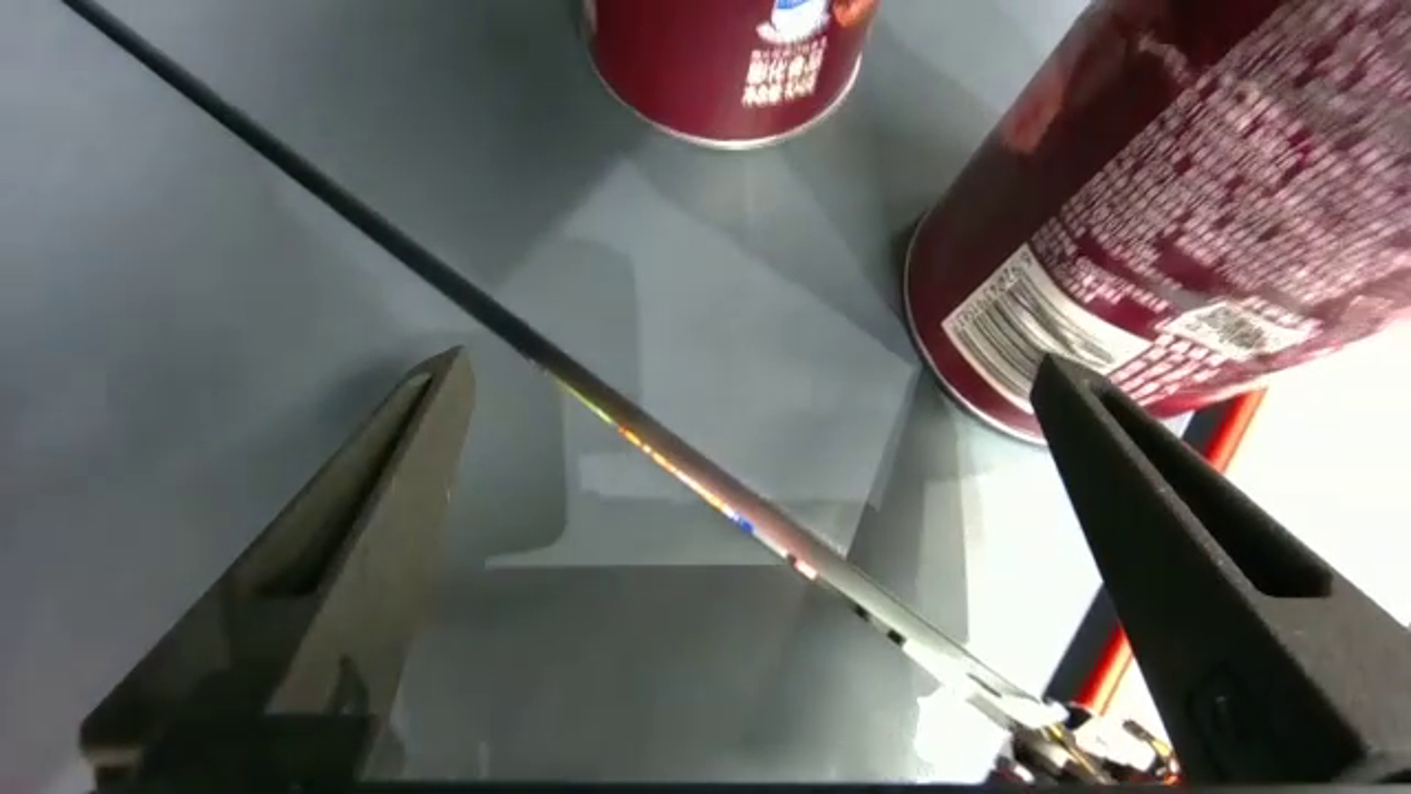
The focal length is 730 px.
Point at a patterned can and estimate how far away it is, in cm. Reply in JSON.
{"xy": [733, 69], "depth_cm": 15.0}
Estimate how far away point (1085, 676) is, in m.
0.14
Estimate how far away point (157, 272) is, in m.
0.15
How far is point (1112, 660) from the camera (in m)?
0.15
